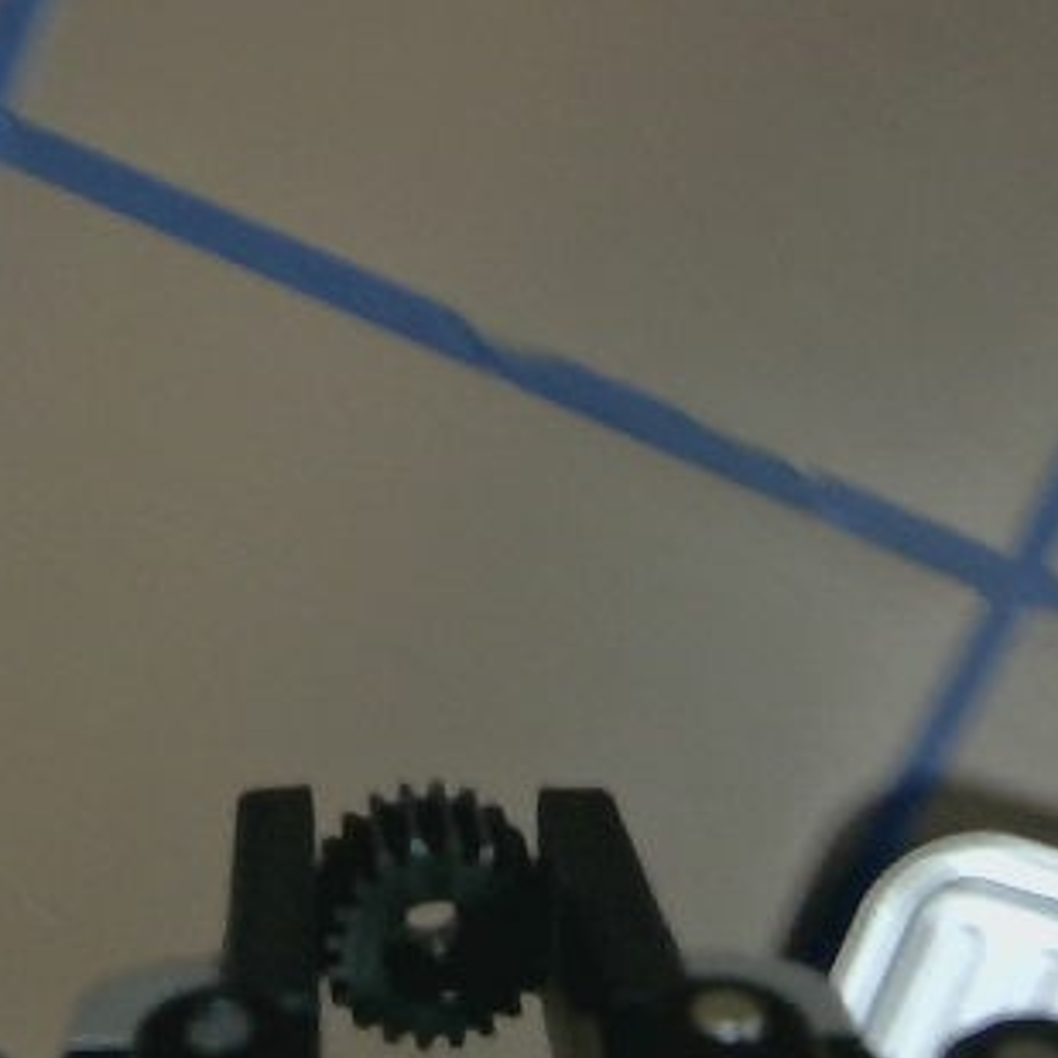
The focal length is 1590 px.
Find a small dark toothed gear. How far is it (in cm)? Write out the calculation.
Location: (426, 881)
Endpoints: (422, 793), (440, 1039)
Span in the image = √((440 − 422)² + (1039 − 793)²) = 247 px
True span ≈ 2.1 cm
Distance = focal length × true span / span in the image = 1590 × 2.1 / 247 = 13.5 cm
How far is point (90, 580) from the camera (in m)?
0.345
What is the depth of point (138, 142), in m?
0.325
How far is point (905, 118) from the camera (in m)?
0.328
